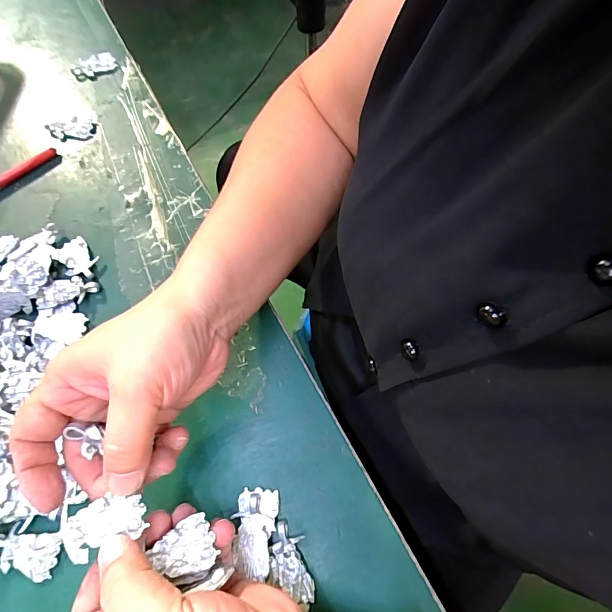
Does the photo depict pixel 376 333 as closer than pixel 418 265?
No

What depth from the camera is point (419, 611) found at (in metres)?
0.224

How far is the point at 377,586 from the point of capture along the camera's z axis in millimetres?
229

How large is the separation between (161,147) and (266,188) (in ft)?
0.527

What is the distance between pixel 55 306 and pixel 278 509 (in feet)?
0.706

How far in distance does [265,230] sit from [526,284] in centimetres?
15.4

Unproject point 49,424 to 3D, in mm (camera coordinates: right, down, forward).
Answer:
(-126, 58, 196)

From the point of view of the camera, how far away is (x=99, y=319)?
11.89 inches

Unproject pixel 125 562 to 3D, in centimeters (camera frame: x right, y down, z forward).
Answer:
(-7.5, 10.6, 16.7)

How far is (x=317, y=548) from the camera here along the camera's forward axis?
9.32 inches

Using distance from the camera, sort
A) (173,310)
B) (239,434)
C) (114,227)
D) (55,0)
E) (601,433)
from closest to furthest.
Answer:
(601,433), (173,310), (239,434), (114,227), (55,0)

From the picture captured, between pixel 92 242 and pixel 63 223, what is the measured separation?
0.033 m

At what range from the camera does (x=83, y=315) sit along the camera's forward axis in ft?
0.981

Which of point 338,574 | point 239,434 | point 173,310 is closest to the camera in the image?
point 173,310

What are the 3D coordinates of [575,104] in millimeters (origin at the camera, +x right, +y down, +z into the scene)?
(93, -70, 136)

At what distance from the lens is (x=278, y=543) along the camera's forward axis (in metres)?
0.237

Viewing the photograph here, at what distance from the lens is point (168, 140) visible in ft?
1.209

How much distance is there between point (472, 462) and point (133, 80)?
444 millimetres

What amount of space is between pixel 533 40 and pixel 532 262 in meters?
0.084

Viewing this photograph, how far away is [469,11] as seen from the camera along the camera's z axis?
159mm

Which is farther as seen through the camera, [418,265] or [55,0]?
[55,0]

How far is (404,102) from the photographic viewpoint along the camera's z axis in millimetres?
193

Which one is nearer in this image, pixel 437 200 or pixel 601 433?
pixel 601 433
